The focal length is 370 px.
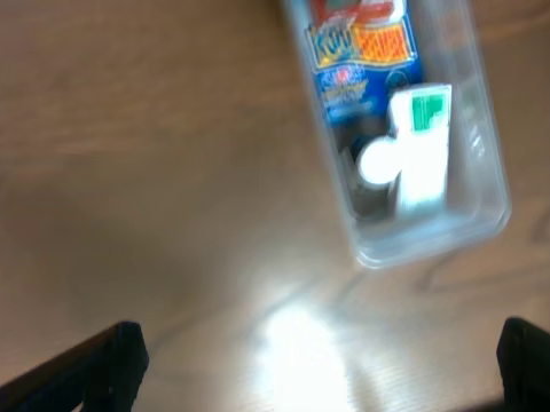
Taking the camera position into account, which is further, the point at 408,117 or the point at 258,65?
the point at 258,65

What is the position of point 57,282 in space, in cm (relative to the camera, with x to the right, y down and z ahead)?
(-21.7, 7.7, 39.5)

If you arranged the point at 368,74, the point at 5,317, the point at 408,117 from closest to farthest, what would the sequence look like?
1. the point at 408,117
2. the point at 368,74
3. the point at 5,317

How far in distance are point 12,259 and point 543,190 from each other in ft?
1.817

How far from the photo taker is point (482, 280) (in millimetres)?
382

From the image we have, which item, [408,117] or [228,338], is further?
[228,338]

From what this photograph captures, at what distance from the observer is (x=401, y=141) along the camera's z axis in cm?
32.1

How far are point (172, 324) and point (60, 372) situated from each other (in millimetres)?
344

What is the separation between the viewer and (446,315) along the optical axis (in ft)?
1.266

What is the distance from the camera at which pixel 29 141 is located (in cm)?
38.4

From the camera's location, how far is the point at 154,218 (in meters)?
0.387

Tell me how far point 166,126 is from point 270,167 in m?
0.110

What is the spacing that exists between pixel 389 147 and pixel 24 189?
351 mm

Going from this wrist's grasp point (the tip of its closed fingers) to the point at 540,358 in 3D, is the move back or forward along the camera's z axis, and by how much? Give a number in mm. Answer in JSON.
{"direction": "back", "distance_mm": 22}

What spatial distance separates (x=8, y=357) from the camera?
40.3 centimetres

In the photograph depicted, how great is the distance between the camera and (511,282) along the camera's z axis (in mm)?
381

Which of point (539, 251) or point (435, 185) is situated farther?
point (539, 251)

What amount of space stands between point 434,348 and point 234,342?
0.217 metres

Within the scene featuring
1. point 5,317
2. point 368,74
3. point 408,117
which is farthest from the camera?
point 5,317

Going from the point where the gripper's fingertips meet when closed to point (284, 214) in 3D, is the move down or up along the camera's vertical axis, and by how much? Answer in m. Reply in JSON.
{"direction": "up", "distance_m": 0.025}

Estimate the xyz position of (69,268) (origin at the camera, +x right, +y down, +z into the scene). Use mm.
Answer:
(-205, 63, 394)

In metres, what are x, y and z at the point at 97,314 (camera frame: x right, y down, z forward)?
(-0.179, 0.110, 0.396)

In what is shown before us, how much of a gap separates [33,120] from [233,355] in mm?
306

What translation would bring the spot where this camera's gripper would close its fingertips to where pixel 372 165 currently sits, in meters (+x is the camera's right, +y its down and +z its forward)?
(0.063, -0.064, 0.171)

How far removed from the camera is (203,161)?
0.381m

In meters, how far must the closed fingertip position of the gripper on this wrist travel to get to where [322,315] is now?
0.309

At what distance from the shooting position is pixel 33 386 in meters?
0.066
